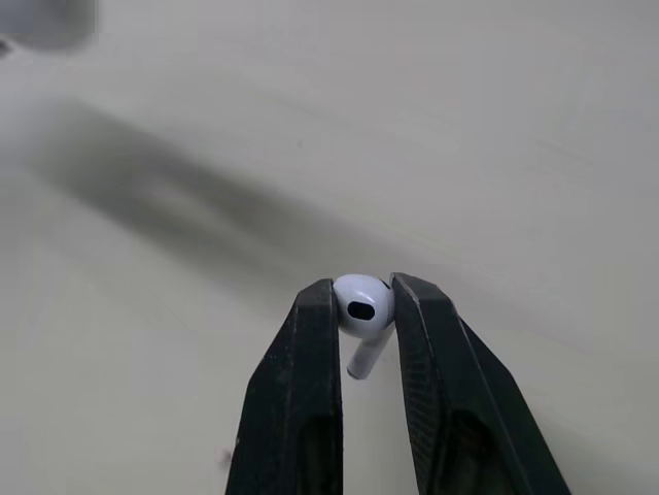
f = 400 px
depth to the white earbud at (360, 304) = 9 centimeters
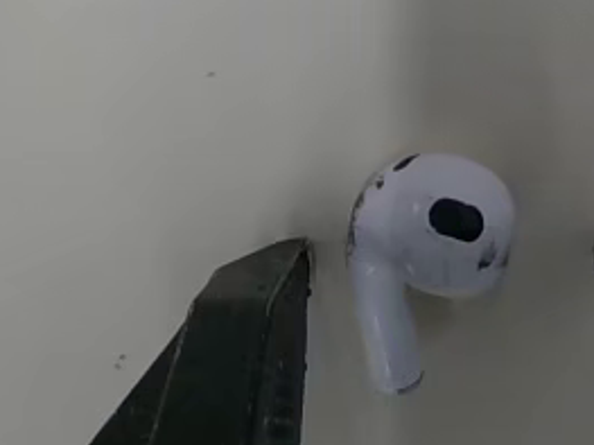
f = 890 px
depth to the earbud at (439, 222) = 9 centimeters
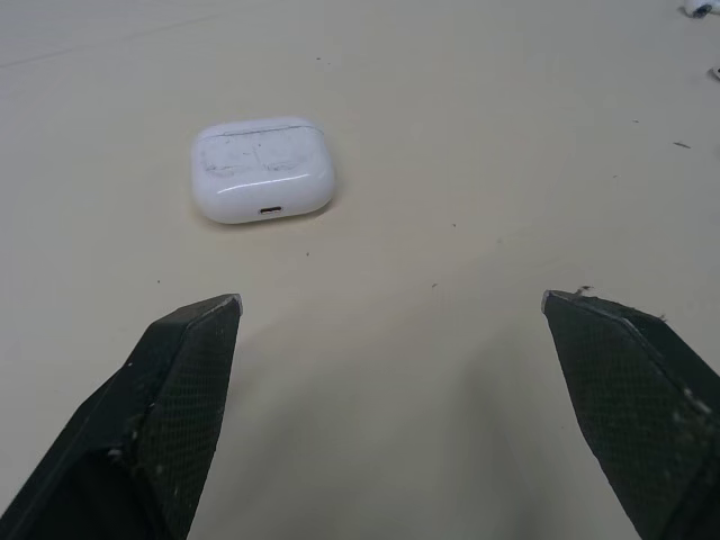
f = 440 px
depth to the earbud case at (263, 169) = 16 centimeters
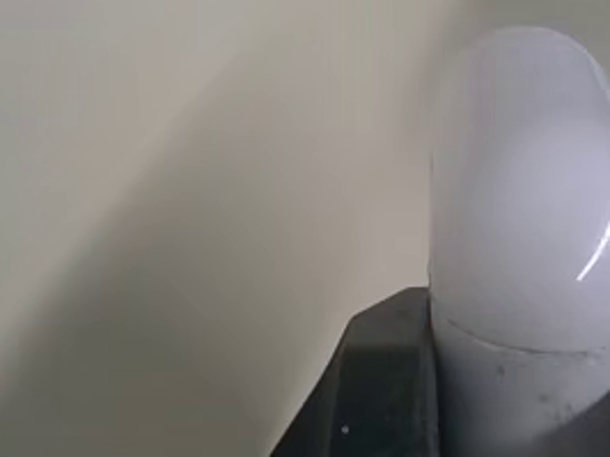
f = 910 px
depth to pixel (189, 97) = 17 centimeters
